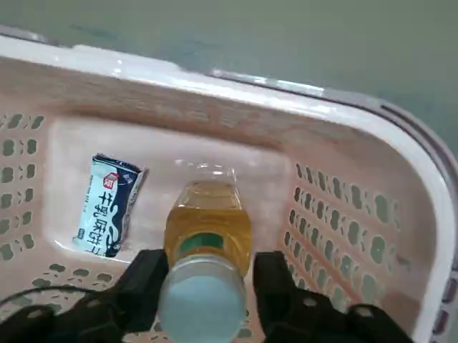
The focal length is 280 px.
Camera distance of the small whitish packet at [115, 181] in inches? Return JSON. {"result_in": 9.8}
Longest visible extent of the small whitish packet at [115, 181] in inches? Return JSON. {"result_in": 3.5}
Before I do anything, I need to know how wide the small whitish packet at [115, 181] is. (in inches) Return JSON. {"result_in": 1.6}
